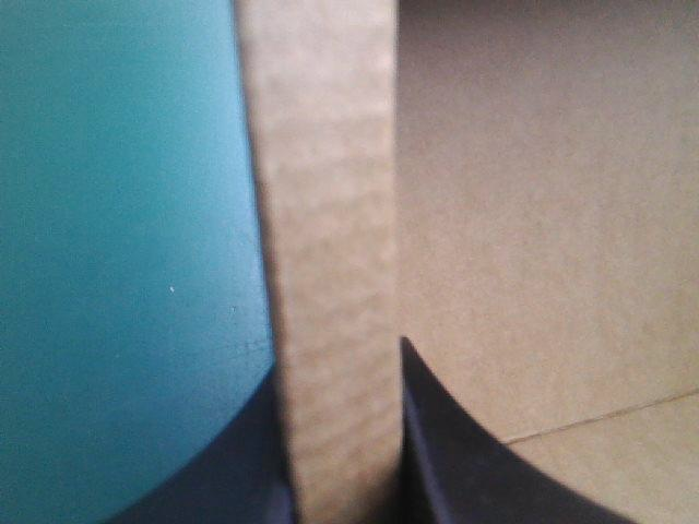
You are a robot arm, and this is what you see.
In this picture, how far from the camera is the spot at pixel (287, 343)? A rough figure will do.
Roughly 7 cm from the viewpoint.
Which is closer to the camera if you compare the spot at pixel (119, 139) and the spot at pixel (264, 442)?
The spot at pixel (264, 442) is closer.
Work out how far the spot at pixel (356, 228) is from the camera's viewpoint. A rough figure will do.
About 7 cm.
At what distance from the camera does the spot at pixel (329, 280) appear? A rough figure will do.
Around 7 cm.
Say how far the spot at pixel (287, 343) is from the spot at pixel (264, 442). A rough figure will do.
I'd say 2 cm.
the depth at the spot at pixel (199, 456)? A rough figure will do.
7 cm.
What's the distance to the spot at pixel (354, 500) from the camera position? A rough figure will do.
8 cm or so.
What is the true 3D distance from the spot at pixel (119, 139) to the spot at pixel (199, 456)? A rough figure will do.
approx 35 cm
